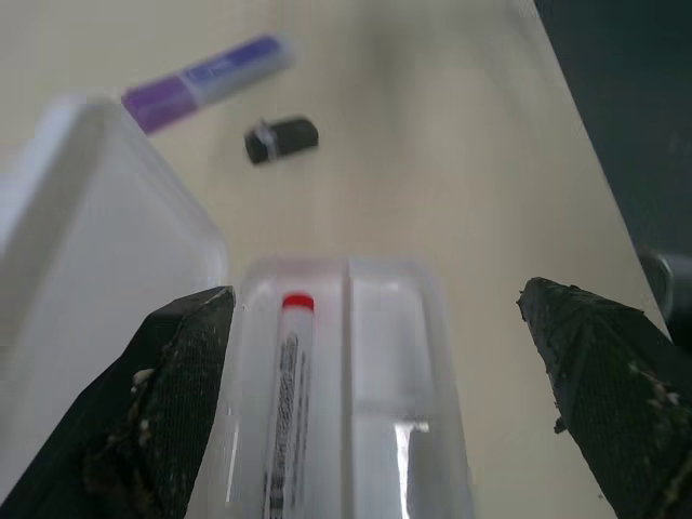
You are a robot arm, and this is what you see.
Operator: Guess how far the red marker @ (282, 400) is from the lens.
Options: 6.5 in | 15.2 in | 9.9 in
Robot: 6.5 in
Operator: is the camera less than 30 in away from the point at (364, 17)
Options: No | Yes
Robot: Yes
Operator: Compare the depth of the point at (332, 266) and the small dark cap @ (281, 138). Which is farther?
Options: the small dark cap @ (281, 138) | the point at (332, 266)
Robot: the small dark cap @ (281, 138)
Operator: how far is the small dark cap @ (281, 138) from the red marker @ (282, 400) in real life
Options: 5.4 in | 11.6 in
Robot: 5.4 in
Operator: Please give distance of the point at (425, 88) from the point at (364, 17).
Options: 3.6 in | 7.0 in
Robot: 3.6 in
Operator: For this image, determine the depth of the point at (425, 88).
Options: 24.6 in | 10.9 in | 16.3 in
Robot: 10.9 in
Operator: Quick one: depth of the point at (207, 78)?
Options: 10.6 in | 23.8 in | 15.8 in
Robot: 10.6 in
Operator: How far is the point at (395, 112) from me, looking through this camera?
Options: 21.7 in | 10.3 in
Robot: 10.3 in
